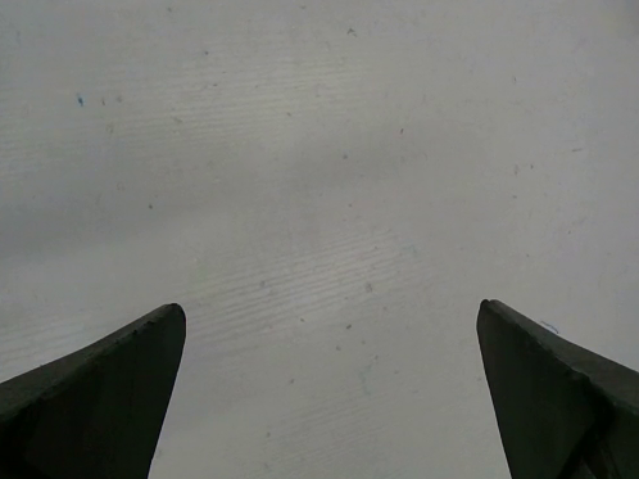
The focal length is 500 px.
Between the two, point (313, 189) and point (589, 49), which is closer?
point (313, 189)

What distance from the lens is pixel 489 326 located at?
0.442ft

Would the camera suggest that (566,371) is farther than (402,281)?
No

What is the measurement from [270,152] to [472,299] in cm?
18.5

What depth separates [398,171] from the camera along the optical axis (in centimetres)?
32.9

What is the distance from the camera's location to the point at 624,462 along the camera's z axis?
0.225 ft

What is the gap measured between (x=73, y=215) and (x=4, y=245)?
0.113 feet

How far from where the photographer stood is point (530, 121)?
1.184 ft

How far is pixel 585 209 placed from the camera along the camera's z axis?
0.39 metres

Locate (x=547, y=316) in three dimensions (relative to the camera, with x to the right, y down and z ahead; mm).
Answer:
(185, 63, 393)

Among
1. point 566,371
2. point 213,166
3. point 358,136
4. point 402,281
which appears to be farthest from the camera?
point 402,281

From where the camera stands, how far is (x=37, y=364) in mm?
274

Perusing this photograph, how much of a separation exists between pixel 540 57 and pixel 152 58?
27.1 centimetres

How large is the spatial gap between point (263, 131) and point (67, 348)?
6.26 inches

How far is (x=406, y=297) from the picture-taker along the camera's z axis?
0.34 meters

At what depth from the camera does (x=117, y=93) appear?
267 millimetres

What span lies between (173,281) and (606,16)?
1.239 ft

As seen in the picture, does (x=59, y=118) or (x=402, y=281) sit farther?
(x=402, y=281)

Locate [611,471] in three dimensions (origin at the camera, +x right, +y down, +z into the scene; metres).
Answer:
(0.044, 0.035, 0.072)

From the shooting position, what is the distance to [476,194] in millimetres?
353

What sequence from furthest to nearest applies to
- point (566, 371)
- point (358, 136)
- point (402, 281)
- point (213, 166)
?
1. point (402, 281)
2. point (358, 136)
3. point (213, 166)
4. point (566, 371)

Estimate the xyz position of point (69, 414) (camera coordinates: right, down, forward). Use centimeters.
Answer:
(-4.4, 3.1, 9.1)

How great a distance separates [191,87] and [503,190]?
22.8 cm
